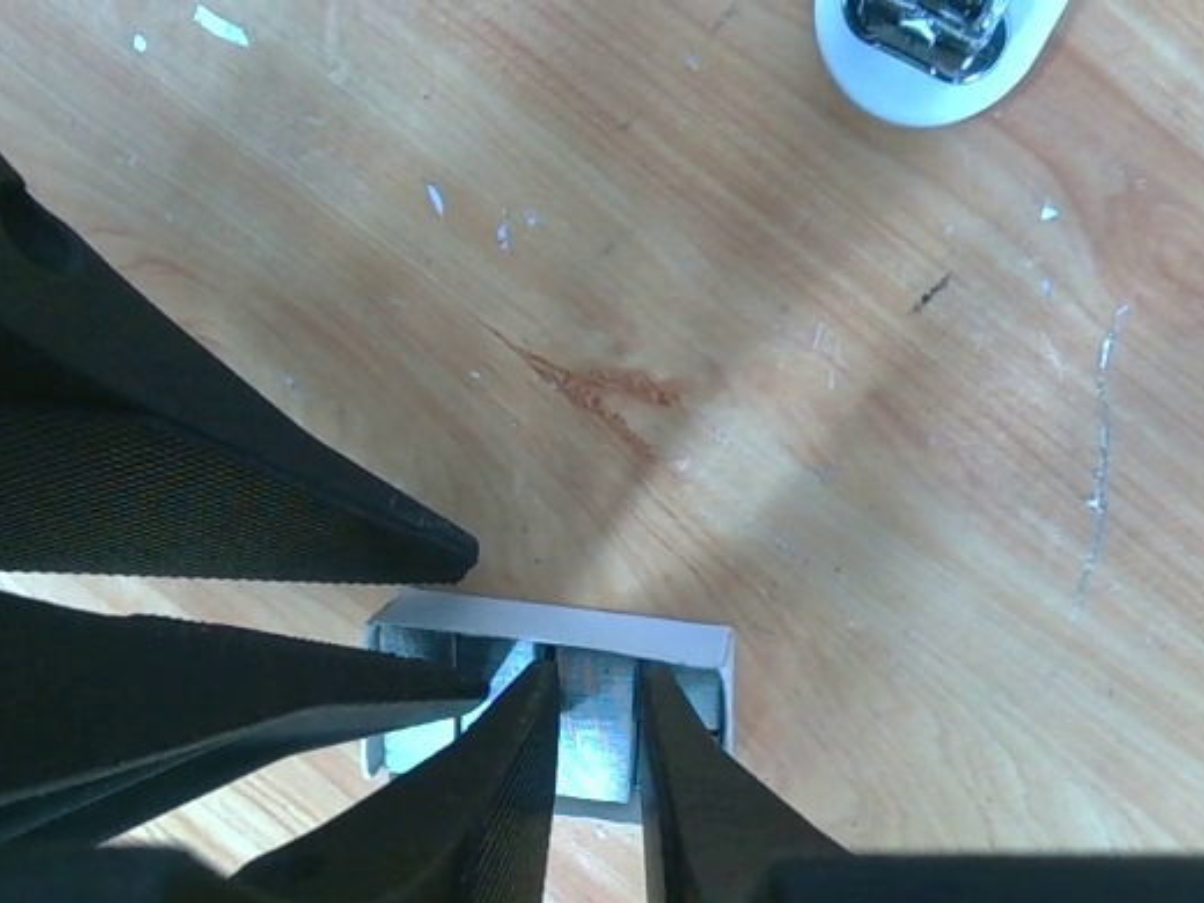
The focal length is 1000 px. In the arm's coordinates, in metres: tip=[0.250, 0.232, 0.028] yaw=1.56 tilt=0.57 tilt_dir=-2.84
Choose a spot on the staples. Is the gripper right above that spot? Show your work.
Staples: at (603, 735)
Where the gripper would land: (599, 677)
Offset right in the image ≈ 0.001 m
Offset up in the image ≈ -0.010 m
Image right, in the arm's axes = (cos(yaw), sin(yaw)) = (cos(1.56), sin(1.56)) = (0.011, 1.000)
Image up, in the arm's axes = (-sin(yaw), cos(yaw)) = (-1.000, 0.011)
Move = offset right × image right + offset up × image up = 0.001 × (0.011, 1.000) + (-0.010) × (-1.000, 0.011) = (0.010, 0.001) m
Target = tip + move = (0.250, 0.232) + (0.010, 0.001) = (0.260, 0.233) m
Distance to move = √(0.010² + 0.001²) = 0.010 m
Lined up (within 0.02 m)? 0.010 < 0.02, so yes
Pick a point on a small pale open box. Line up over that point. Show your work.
Small pale open box: at (556, 621)
Where the gripper would land: (599, 677)
Offset right in the image ≈ -0.007 m
Offset up in the image ≈ 0.006 m
Image right, in the arm's axes = (cos(yaw), sin(yaw)) = (cos(1.56), sin(1.56)) = (0.011, 1.000)
Image up, in the arm's axes = (-sin(yaw), cos(yaw)) = (-1.000, 0.011)
Move = offset right × image right + offset up × image up = -0.007 × (0.011, 1.000) + 0.006 × (-1.000, 0.011) = (-0.006, -0.007) m
Target = tip + move = (0.250, 0.232) + (-0.006, -0.007) = (0.244, 0.225) m
Distance to move = √((-0.006)² + (-0.007)²) = 0.009 m
Lined up to begin with (within 0.02 m)? 0.009 < 0.02, so yes
